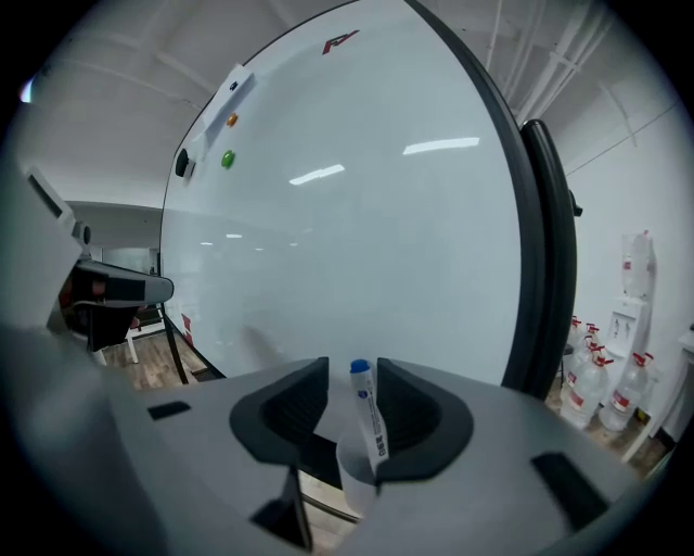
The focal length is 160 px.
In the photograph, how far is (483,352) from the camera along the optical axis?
3.48 inches

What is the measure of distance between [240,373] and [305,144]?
336mm

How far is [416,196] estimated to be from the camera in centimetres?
10.1

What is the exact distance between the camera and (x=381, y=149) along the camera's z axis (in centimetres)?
10.7

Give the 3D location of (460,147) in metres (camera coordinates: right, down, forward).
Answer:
(0.078, -0.093, 0.084)

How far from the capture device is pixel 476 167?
0.269 ft

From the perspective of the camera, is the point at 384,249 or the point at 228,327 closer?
the point at 384,249

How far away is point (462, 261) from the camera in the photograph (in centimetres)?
9.3

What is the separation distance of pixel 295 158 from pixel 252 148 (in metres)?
0.11

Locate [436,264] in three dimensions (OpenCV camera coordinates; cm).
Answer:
(5.6, -0.9, 10.0)

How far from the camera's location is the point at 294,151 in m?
0.14

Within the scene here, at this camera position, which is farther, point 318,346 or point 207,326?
point 207,326

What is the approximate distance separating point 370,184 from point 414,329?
0.366 ft

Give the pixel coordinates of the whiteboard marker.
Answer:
[367,418]

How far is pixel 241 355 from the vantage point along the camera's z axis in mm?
210

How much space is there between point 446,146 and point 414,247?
0.261ft

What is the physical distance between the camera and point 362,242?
12.0 cm

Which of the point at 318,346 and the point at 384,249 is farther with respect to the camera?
the point at 318,346
